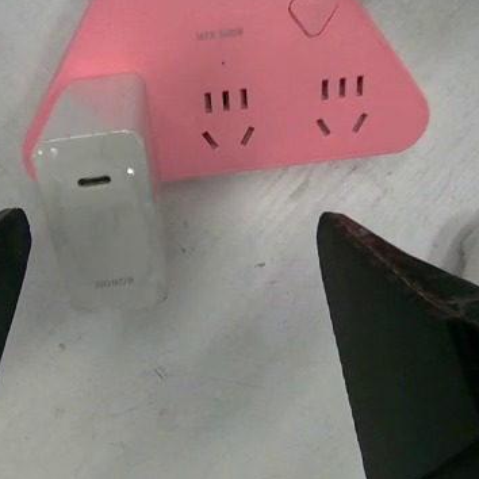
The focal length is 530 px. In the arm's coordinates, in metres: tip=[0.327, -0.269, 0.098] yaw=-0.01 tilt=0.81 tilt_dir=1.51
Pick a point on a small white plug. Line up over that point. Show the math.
Small white plug: at (94, 163)
Spot straight below the gripper: (171, 224)
Offset right in the image: about -0.020 m
Offset up in the image: about 0.018 m
Image right, in the arm's axes = (cos(yaw), sin(yaw)) = (cos(-0.01), sin(-0.01)) = (1.000, -0.010)
Image up, in the arm's axes = (-sin(yaw), cos(yaw)) = (0.010, 1.000)
Move = offset right * image right + offset up * image up = -0.020 * (1.000, -0.010) + 0.018 * (0.010, 1.000) = (-0.020, 0.018) m
New position = tip + move = (0.327, -0.269) + (-0.020, 0.018) = (0.307, -0.251) m
Distance to move = sqrt((-0.020)^2 + 0.018^2) = 0.027 m
Lined up before the move (within 0.02 m)? 0.027 >= 0.02, so no
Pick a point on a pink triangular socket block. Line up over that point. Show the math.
Pink triangular socket block: at (268, 68)
Spot straight below the gripper: (171, 224)
Offset right in the image: about 0.034 m
Offset up in the image: about 0.047 m
Image right, in the arm's axes = (cos(yaw), sin(yaw)) = (cos(-0.01), sin(-0.01)) = (1.000, -0.010)
Image up, in the arm's axes = (-sin(yaw), cos(yaw)) = (0.010, 1.000)
Move = offset right * image right + offset up * image up = 0.034 * (1.000, -0.010) + 0.047 * (0.010, 1.000) = (0.034, 0.047) m
New position = tip + move = (0.327, -0.269) + (0.034, 0.047) = (0.361, -0.222) m
Distance to move = sqrt(0.034^2 + 0.047^2) = 0.058 m
Lined up before the move (within 0.02 m)? 0.058 >= 0.02, so no
